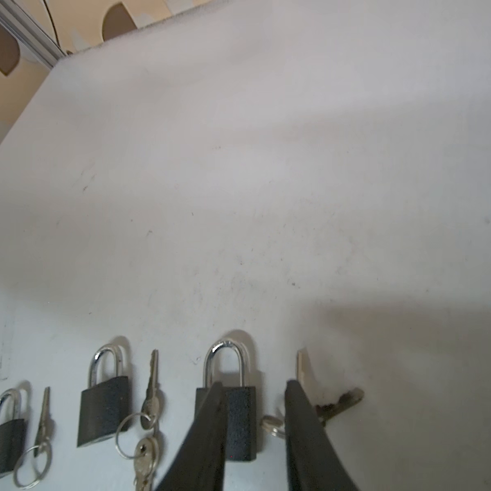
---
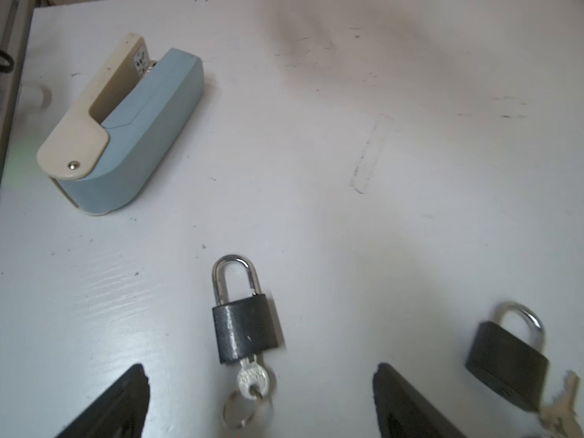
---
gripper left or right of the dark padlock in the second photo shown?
left
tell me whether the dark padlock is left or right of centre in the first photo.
left
